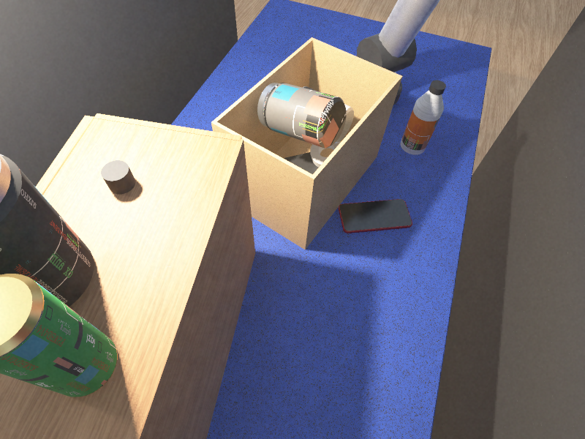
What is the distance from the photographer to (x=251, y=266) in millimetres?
720

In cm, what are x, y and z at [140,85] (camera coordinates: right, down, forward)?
(-40.0, -35.2, 100.5)

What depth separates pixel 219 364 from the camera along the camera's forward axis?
1.894 ft

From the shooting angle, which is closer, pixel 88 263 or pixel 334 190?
pixel 88 263

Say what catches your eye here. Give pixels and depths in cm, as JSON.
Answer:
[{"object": "can", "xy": [50, 341], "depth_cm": 23.8}, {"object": "cap", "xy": [118, 177], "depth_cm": 41.5}, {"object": "bottle", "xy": [423, 119], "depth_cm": 81.1}, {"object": "phone", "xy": [374, 216], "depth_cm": 79.0}]

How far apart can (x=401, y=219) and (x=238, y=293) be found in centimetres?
37.2

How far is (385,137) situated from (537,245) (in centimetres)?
40.7

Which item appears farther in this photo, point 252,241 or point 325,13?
point 325,13

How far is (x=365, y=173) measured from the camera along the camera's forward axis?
86.2cm

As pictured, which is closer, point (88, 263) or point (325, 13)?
point (88, 263)

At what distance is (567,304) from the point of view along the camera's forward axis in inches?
25.24

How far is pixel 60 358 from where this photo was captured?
0.25m

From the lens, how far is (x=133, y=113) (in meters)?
1.01

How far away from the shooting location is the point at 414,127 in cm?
84.0

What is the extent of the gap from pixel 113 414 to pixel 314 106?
494 mm

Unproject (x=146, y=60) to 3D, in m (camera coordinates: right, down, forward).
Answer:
(-0.380, -0.414, 0.998)

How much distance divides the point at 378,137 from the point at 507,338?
0.50m

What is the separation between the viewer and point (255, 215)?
0.77 m
